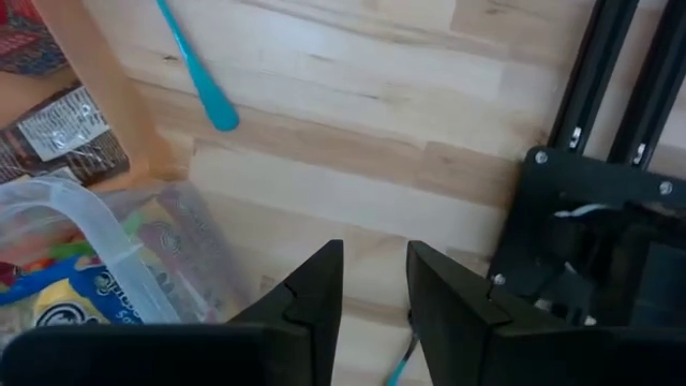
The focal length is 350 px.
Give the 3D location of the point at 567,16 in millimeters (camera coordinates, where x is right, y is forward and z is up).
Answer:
(182, 281, 144)

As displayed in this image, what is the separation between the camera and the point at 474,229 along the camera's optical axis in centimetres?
31.4

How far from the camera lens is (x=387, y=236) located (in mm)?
314

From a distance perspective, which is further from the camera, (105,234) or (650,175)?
(650,175)

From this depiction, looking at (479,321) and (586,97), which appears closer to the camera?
(479,321)

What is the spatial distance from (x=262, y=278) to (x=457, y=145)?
210 millimetres

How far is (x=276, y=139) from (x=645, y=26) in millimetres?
308

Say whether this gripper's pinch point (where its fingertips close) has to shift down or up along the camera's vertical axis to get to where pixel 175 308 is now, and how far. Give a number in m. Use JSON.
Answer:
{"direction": "down", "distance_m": 0.039}

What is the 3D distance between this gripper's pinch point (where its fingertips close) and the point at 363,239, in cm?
20.7

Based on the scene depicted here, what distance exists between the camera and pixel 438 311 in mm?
79

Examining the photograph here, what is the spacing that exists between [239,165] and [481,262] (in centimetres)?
23.3

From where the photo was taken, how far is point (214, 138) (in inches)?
11.66

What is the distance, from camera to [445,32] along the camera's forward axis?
28.3cm

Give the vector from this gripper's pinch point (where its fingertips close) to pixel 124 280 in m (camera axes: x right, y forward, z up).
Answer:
(-0.112, 0.053, -0.022)

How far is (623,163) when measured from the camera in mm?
283

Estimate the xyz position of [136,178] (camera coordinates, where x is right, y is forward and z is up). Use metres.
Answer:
(-0.142, 0.239, 0.011)

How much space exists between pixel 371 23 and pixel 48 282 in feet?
0.895

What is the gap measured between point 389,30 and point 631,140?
217 mm

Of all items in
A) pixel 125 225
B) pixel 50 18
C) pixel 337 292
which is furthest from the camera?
pixel 50 18

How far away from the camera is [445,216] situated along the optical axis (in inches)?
12.25

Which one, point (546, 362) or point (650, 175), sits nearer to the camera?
point (546, 362)

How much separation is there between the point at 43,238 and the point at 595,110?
1.395 feet

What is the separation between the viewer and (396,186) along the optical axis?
1.004ft

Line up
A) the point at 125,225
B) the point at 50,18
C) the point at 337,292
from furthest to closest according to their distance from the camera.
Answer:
the point at 50,18 > the point at 125,225 > the point at 337,292

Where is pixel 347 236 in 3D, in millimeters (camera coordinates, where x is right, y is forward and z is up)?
(4, 314, -38)

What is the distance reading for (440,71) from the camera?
0.946 ft

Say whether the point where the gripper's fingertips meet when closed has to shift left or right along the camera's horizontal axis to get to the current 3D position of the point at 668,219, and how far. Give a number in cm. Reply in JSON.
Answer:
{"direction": "right", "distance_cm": 16.8}
